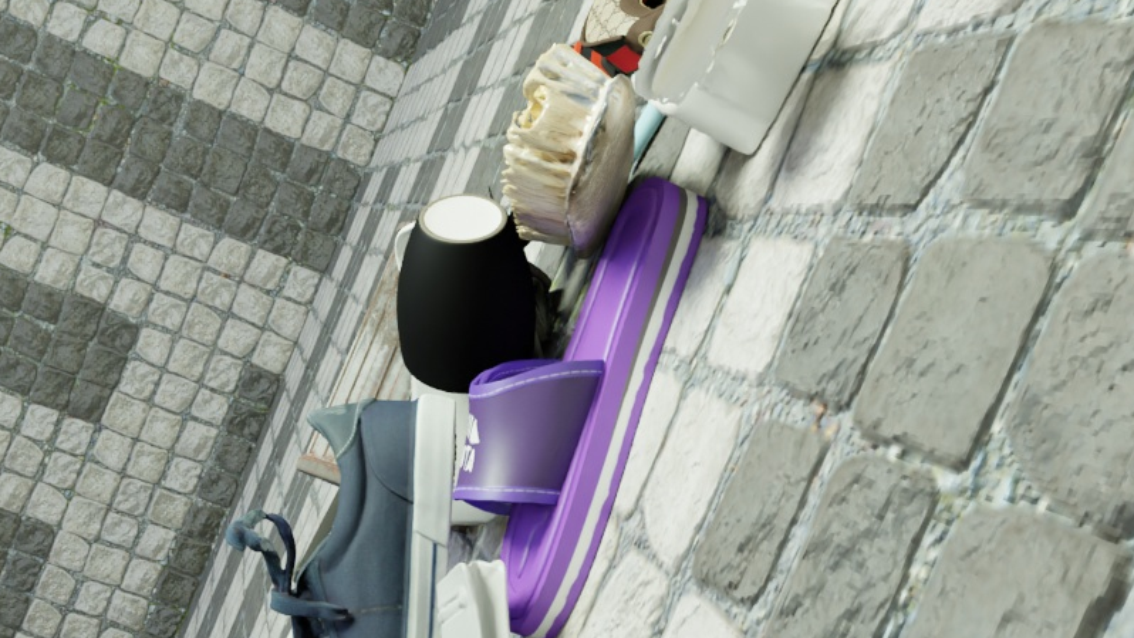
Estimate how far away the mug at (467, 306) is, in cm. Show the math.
Opposite edges: (462, 194), (462, 393)
Real size parallel to the image plane ≈ 12.1 cm
Apparent size = 393 − 194 = 199 px
Focal length ≈ 1300 px
Distance from the camera = focal length × real size / apparent size = 1300 × 12.1 / 199 = 79.0 cm
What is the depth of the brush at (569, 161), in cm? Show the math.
Opposite edges: (576, 50), (526, 239)
Real size parallel to the image plane ≈ 11.5 cm
Apparent size = √((576 − 526)² + (239 − 50)²) = 196 px
Distance from the camera = focal length × real size / apparent size = 1300 × 11.5 / 196 = 76.3 cm
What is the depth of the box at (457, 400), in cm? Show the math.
Opposite edges: (397, 235), (486, 523)
Real size parallel to the image plane ≈ 20.0 cm
Apparent size = √((486 − 397)² + (523 − 235)²) = 301 px
Distance from the camera = focal length × real size / apparent size = 1300 × 20.0 / 301 = 86.4 cm
